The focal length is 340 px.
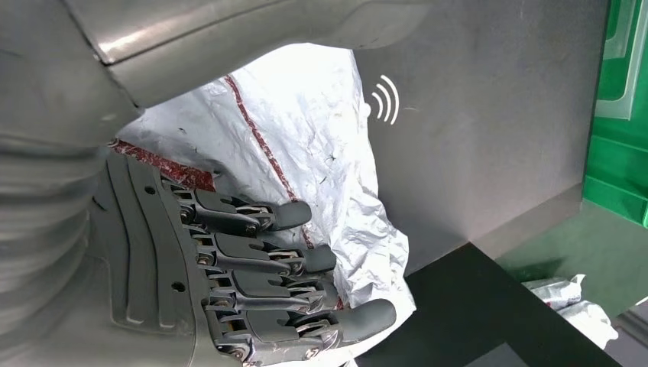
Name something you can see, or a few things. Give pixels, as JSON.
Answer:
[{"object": "crumpled white parcel", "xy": [321, 146]}]

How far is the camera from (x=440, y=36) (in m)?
0.230

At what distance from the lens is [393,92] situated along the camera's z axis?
0.233 meters

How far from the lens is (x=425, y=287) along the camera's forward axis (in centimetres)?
31.2
